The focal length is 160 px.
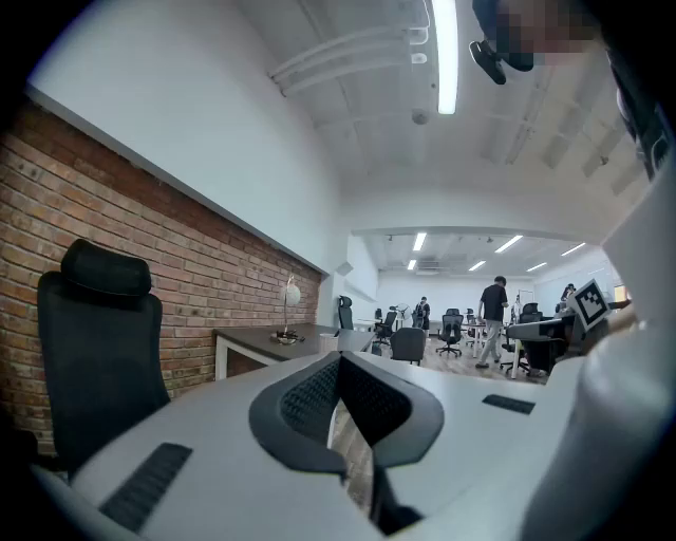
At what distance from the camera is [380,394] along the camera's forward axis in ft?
0.23

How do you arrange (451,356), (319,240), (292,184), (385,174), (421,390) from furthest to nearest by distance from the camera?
(451,356), (385,174), (319,240), (292,184), (421,390)

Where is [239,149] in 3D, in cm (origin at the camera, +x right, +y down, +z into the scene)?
(-63.4, -77.4, 77.7)

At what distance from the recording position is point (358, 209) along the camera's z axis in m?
2.43

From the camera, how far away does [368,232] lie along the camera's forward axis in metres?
2.43

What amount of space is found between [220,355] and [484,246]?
7326 millimetres

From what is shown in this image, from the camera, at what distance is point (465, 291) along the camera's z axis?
17.351 ft

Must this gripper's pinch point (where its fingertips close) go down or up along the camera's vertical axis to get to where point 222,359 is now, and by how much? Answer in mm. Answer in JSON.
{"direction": "down", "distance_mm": 490}

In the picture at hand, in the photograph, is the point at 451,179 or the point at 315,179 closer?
the point at 315,179

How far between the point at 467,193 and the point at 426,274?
4538mm

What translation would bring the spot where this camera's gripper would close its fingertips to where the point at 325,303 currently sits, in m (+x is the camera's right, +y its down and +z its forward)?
(-0.174, 0.404, 1.995)

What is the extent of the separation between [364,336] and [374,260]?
192.20 inches

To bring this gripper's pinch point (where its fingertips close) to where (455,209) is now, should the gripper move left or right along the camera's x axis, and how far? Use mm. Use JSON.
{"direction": "right", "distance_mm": 1711}

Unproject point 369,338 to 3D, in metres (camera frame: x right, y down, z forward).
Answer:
(0.262, 0.583, 1.269)

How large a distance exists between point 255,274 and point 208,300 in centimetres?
41.1

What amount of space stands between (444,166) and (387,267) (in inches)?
176.92

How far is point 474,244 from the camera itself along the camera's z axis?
458.5cm

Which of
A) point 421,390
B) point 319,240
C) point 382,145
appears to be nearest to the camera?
point 421,390

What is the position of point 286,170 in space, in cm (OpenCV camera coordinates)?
(-45.8, -88.8, 124.9)

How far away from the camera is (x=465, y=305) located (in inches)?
202.55

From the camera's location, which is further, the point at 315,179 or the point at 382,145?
the point at 382,145

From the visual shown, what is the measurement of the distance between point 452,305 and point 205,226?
7.12 meters

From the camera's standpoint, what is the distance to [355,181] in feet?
8.55

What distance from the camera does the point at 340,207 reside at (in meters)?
2.55

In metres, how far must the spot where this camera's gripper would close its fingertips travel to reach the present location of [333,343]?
0.62

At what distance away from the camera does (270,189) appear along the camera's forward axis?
109.7cm

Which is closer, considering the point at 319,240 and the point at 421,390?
the point at 421,390
